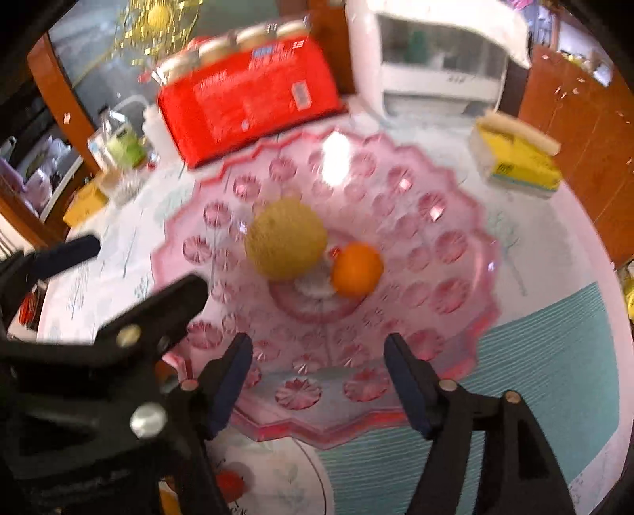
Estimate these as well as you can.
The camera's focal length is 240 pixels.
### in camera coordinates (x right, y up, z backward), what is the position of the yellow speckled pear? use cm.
[-2.2, 2.4, -16.6]

